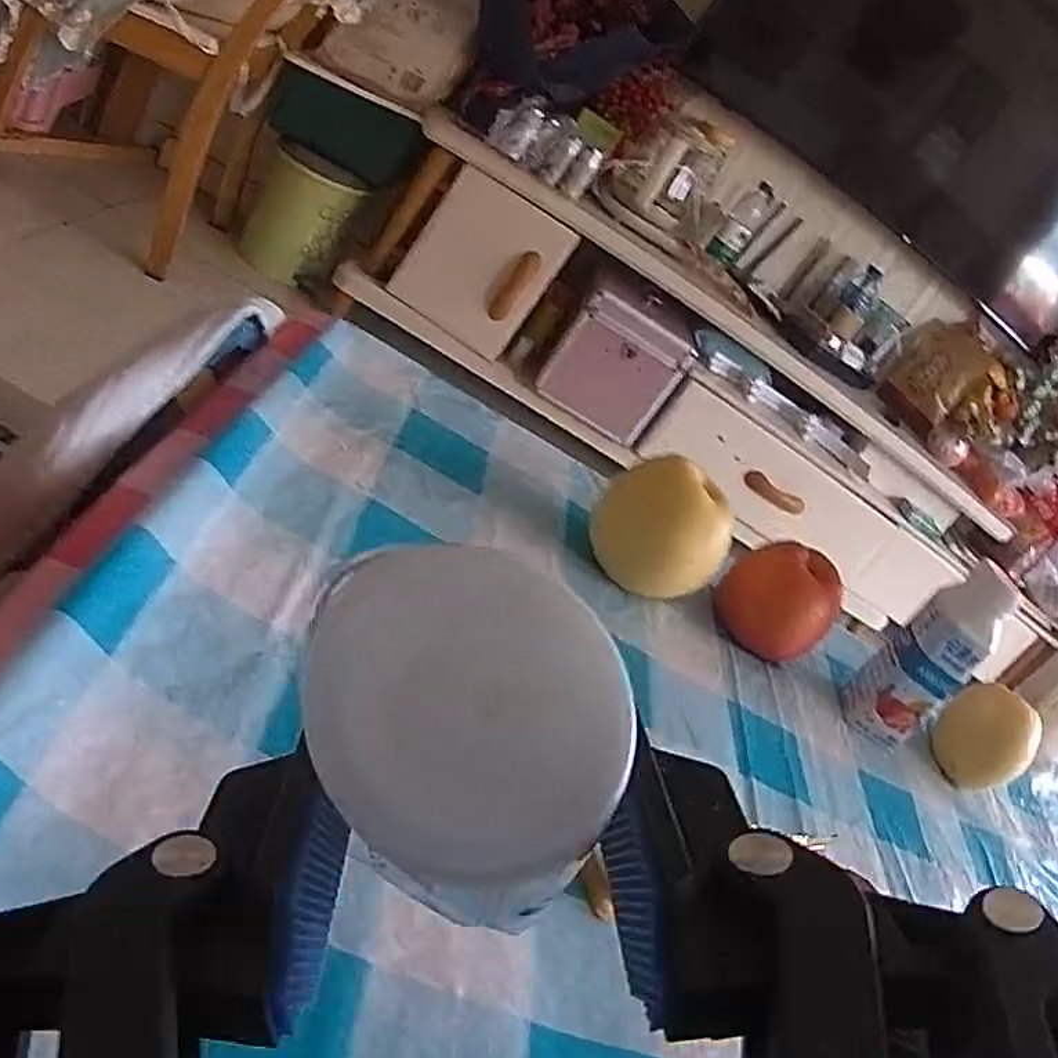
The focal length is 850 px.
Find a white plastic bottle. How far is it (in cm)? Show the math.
Pixel: (471, 699)
Endpoints: (359, 839), (568, 587)
Span in pixels = sqrt((568 - 359)^2 + (839 - 587)^2) = 327 px
Real span ≈ 3.5 cm
Depth = focal length * real span / span in pixels = 850 * 3.5 / 327 = 9.1 cm
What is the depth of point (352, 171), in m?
1.52
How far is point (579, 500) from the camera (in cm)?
53.0
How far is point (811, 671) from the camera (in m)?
0.52
